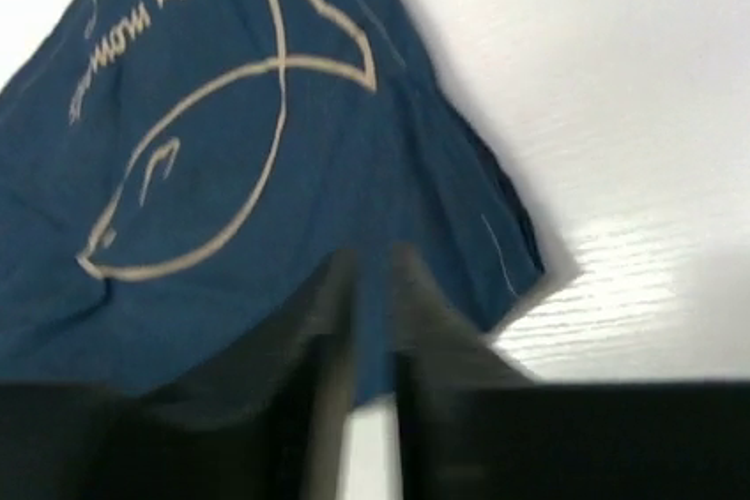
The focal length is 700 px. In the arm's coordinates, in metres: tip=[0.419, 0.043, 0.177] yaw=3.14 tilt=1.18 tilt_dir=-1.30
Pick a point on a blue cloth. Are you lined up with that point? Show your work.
Blue cloth: pixel (229, 115)
Where the gripper would land if it went straight down: (597, 287)
Error right in the image ~ -0.199 m
Error up in the image ~ 0.105 m
Image right, in the arm's axes = (cos(yaw), sin(yaw)) = (cos(3.14), sin(3.14)) = (-1.000, 0.002)
Image up, in the arm's axes = (-sin(yaw), cos(yaw)) = (-0.002, -1.000)
Move = error right * image right + error up * image up = -0.199 * (-1.000, 0.002) + 0.105 * (-0.002, -1.000) = (0.199, -0.105) m
Target = tip + move = (0.419, 0.043) + (0.199, -0.105) = (0.618, -0.062) m
Distance to move = sqrt(0.199**2 + (-0.105)**2) = 0.225 m
Lined up (within 0.02 m)? 0.225 >= 0.02, so no
